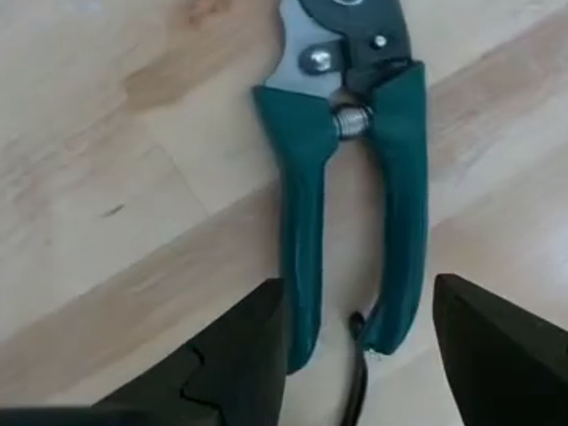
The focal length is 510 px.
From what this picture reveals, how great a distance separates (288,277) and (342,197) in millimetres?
33

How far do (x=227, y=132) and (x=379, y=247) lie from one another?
0.069 m

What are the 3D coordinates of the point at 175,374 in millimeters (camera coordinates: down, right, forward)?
(21, -14, 66)

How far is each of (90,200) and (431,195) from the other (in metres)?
0.114

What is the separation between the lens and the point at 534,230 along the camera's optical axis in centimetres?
20.0

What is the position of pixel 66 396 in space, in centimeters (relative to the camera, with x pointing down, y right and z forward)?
(6.0, -7.1, 17.0)

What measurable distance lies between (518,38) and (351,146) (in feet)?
0.227

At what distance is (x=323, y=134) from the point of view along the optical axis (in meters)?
0.147

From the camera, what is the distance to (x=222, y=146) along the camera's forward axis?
154 mm

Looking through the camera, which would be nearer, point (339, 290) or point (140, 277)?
point (140, 277)

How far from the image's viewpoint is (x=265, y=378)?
81 millimetres

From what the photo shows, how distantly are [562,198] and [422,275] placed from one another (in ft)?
0.248

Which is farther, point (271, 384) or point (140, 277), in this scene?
point (140, 277)

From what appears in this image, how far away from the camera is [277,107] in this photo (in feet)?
0.472

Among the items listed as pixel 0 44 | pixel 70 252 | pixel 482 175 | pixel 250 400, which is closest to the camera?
pixel 250 400

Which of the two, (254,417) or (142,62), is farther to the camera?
(142,62)

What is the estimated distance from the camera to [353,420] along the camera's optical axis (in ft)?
0.662

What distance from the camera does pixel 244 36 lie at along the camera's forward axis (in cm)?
14.5

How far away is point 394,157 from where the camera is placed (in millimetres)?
158

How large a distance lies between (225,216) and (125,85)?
0.160 feet

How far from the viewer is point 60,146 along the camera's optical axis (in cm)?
14.2

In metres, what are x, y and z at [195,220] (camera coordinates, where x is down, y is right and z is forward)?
(0.002, -0.027, 0.160)

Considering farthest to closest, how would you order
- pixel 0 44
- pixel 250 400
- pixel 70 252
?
1. pixel 70 252
2. pixel 0 44
3. pixel 250 400
